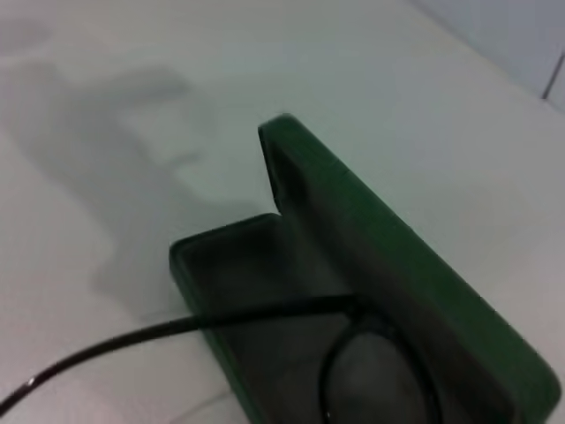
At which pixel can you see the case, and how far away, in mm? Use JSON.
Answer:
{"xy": [380, 230], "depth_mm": 197}

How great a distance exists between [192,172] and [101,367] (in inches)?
5.09

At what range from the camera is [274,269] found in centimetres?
25.8

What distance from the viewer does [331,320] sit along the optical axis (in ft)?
0.797

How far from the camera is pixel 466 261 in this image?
0.288 meters

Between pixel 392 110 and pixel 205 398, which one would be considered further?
pixel 392 110

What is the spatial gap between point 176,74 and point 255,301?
0.213 m

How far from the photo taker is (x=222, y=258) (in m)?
0.258

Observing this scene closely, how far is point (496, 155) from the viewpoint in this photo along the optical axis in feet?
1.194

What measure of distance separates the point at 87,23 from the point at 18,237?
23.4 cm

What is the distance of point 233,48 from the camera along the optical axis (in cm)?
42.9

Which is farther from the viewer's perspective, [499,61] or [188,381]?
[499,61]

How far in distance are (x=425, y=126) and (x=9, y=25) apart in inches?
12.71

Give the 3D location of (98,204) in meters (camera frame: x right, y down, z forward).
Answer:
(-0.101, -0.005, 0.285)

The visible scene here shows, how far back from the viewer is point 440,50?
0.469 m

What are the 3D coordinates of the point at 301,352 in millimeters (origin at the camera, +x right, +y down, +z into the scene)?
(6, 60, 231)

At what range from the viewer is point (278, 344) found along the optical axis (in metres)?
0.231
